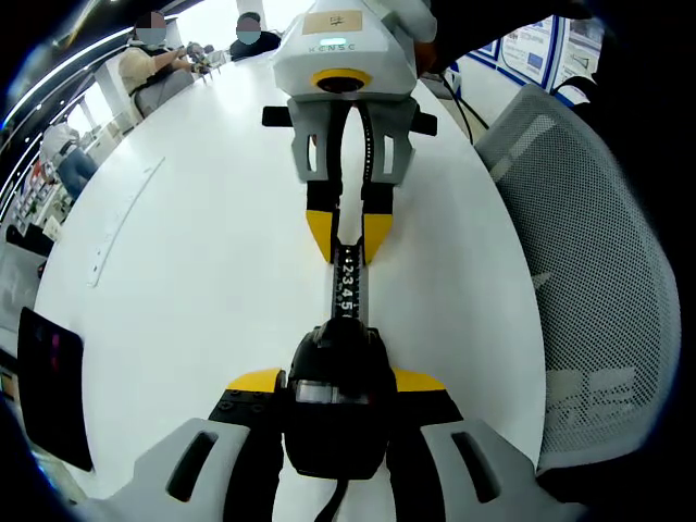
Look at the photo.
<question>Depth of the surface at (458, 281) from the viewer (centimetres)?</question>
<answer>19.3 cm.</answer>
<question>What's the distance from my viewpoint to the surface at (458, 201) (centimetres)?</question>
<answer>23.6 cm.</answer>
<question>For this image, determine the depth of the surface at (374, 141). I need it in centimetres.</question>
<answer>14.1 cm.</answer>
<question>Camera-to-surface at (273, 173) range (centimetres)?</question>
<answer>27.2 cm.</answer>
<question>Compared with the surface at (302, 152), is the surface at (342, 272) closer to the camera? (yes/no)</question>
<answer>No.</answer>
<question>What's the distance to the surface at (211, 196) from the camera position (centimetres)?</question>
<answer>26.2 cm.</answer>
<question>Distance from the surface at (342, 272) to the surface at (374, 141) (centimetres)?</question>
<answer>10.5 cm.</answer>
